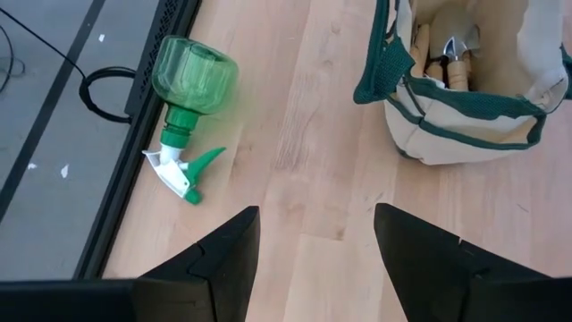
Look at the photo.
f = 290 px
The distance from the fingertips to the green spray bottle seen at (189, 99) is 24.5 cm.
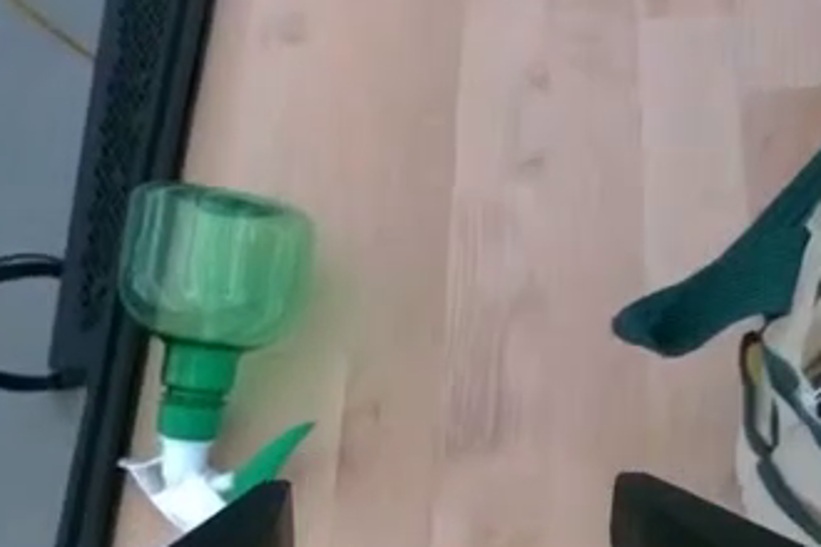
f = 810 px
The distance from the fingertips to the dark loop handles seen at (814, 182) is 19.0 cm.
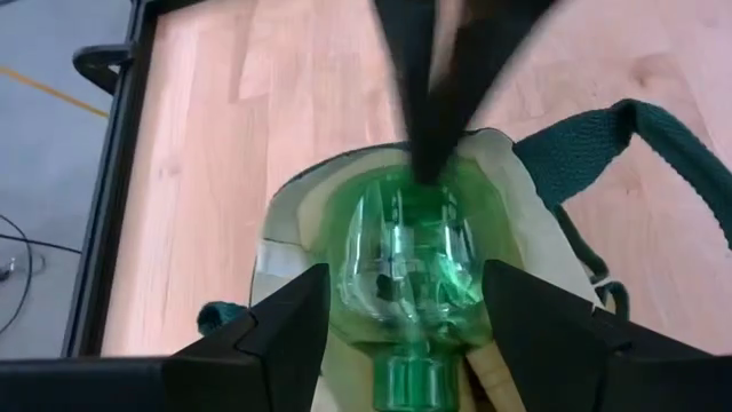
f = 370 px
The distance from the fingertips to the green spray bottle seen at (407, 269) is 1.0 cm.
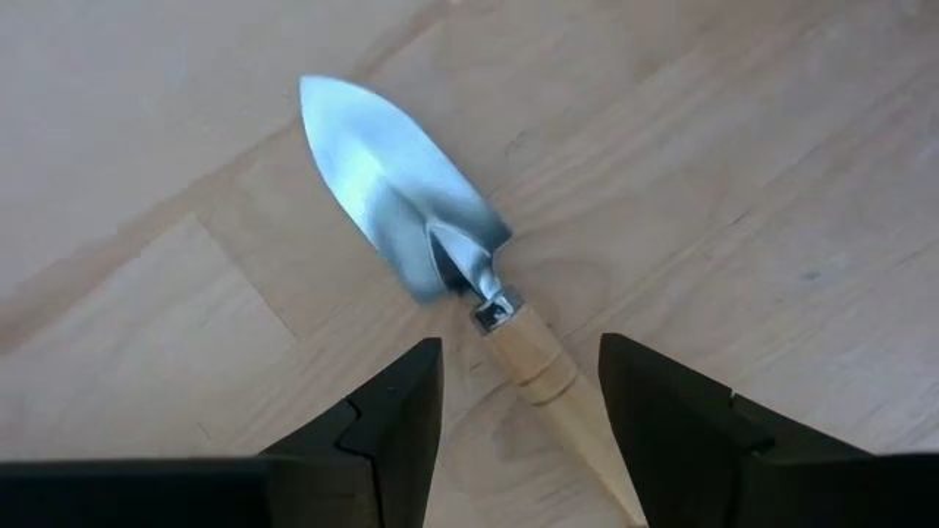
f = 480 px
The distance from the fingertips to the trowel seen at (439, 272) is 2.9 cm.
